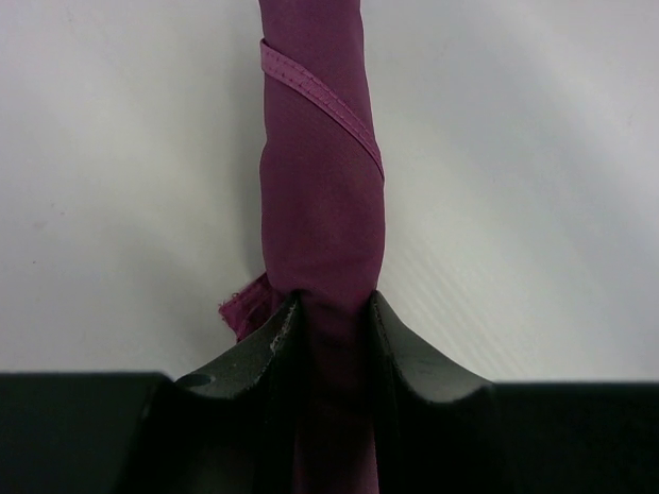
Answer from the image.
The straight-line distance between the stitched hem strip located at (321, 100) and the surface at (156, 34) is 7.5 centimetres.
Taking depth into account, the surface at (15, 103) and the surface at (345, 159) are 11.6 centimetres apart.
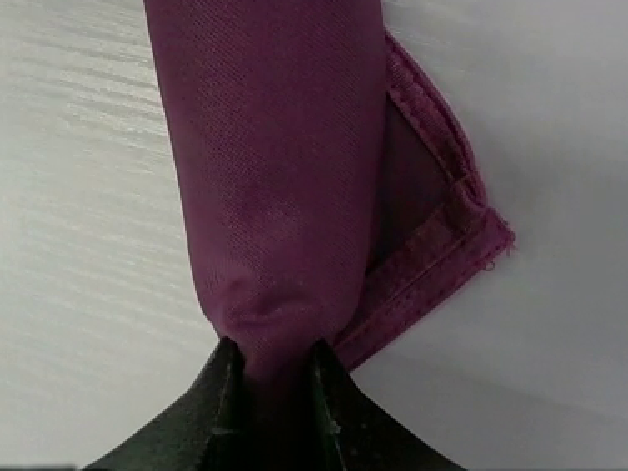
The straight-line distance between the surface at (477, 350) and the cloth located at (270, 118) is 7.0 centimetres.
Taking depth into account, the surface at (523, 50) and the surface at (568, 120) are 1.6 centimetres apart.
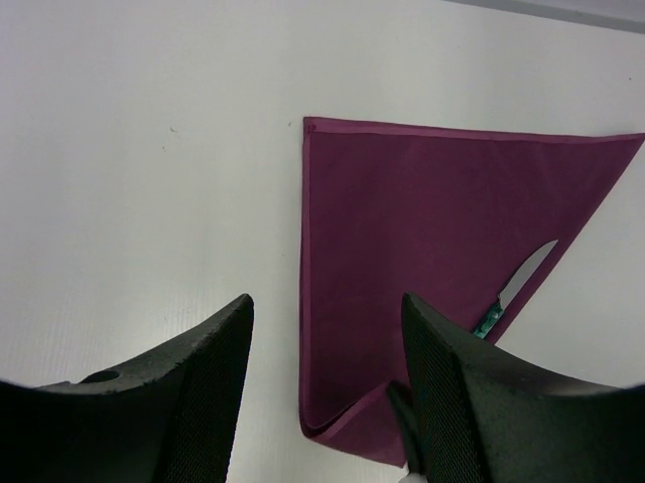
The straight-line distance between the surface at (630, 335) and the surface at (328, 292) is 39.1 centimetres.
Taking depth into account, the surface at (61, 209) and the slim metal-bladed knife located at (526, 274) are 52.6 centimetres apart.
